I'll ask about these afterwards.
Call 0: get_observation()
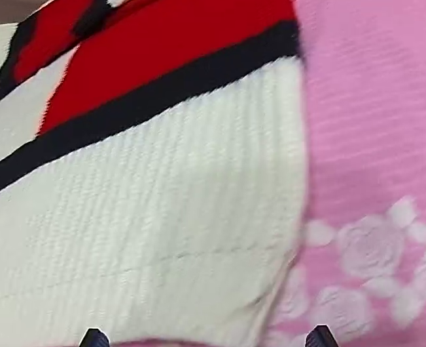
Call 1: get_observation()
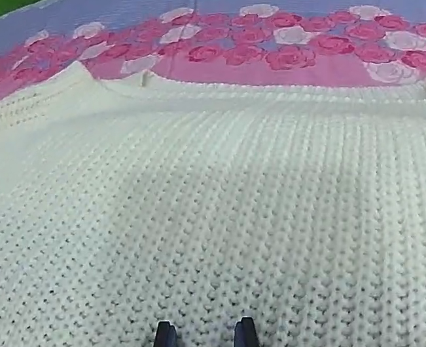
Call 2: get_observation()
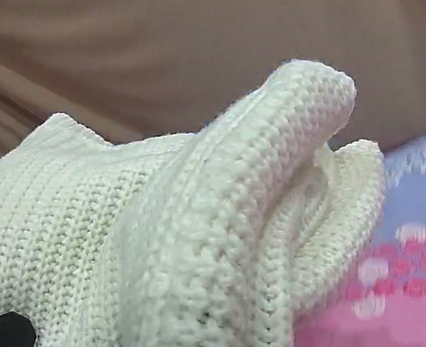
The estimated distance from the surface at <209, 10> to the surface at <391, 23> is 0.29 metres.
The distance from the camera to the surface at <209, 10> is 0.62 metres.
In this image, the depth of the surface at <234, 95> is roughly 0.68 metres.
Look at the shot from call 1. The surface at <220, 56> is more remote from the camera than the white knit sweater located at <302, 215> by 0.17 metres.
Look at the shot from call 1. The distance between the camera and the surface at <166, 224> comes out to 0.15 metres.
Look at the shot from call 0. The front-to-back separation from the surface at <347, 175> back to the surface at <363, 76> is 0.03 metres.
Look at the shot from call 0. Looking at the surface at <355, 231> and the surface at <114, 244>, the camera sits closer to the surface at <355, 231>.
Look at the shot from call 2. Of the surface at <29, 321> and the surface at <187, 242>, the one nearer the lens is the surface at <187, 242>.
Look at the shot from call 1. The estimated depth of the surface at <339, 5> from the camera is 0.34 metres.
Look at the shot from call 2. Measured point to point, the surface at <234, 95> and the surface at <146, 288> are 0.61 metres apart.
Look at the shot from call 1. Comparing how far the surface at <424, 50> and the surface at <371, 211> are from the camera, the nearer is the surface at <371, 211>.
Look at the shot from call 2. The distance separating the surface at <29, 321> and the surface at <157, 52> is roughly 0.59 metres.
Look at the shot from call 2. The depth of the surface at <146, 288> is 0.08 metres.
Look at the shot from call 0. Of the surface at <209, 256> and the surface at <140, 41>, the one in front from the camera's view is the surface at <209, 256>.
